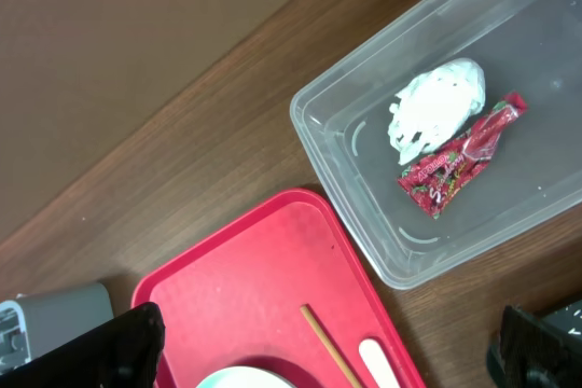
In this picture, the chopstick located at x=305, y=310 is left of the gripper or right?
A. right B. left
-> B. left
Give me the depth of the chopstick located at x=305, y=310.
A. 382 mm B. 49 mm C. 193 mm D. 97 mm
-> A. 382 mm
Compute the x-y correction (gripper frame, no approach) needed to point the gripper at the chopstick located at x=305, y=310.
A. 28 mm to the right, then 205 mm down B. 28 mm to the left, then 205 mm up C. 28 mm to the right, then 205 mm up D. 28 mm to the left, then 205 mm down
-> D. 28 mm to the left, then 205 mm down
